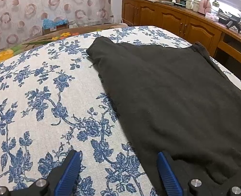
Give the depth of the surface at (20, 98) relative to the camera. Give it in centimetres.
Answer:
approximately 16.8cm
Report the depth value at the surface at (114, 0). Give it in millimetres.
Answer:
approximately 1812mm
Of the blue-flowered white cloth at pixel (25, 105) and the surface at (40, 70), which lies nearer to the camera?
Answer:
the blue-flowered white cloth at pixel (25, 105)
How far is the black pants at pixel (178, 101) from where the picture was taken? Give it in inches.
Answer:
approximately 6.2in
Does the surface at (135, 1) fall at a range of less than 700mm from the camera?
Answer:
no
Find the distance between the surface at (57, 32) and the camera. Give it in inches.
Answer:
approximately 46.3in
